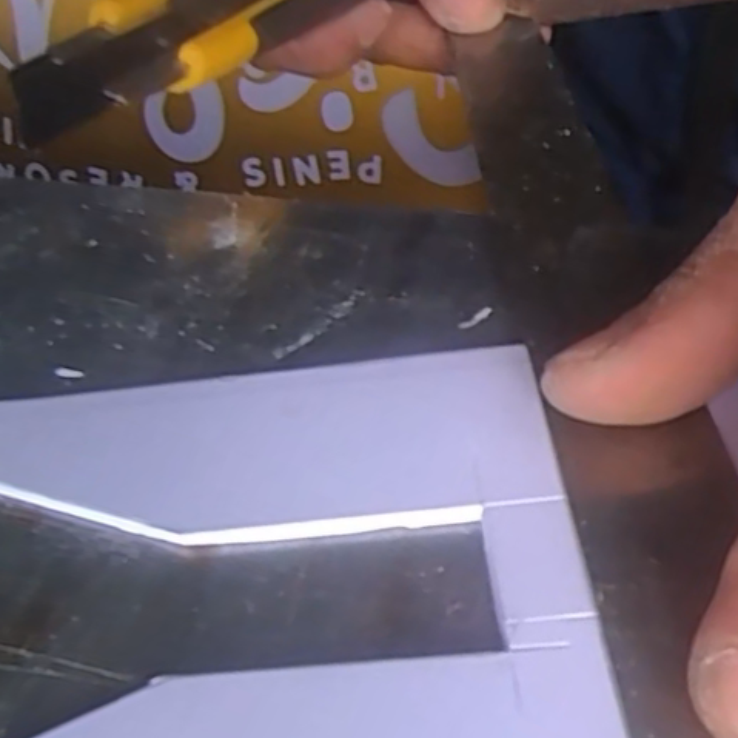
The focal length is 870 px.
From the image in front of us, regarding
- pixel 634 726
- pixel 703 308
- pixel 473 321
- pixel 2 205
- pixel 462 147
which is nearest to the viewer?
pixel 634 726

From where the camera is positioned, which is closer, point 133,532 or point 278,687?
point 278,687

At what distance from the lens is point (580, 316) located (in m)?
0.157

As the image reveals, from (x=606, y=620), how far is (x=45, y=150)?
3.078ft

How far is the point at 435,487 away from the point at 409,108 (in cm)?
75.1

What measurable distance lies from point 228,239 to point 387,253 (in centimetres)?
3.5

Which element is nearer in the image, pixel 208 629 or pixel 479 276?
pixel 208 629

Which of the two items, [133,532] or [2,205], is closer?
[133,532]

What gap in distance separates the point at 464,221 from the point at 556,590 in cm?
8.9

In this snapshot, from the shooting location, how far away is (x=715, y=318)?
12.6 cm

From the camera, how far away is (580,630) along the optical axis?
11.5 centimetres

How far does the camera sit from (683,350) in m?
0.125

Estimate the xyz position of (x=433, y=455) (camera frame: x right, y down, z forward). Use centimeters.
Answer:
(1.0, 1.4, 13.9)

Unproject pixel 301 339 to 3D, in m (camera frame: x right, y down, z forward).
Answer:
(-0.013, -0.005, 0.164)

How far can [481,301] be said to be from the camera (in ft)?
0.541

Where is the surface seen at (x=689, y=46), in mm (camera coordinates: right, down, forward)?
(168, -168, 453)

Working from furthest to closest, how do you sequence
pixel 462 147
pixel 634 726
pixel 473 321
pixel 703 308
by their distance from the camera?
pixel 462 147, pixel 473 321, pixel 703 308, pixel 634 726

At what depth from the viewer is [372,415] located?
14.6 cm

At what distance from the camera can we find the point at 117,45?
18.5 centimetres

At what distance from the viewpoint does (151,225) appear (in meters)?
0.194

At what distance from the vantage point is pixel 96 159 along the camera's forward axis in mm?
919

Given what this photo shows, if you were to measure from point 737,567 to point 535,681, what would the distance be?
1.16 inches

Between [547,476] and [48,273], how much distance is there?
0.376ft
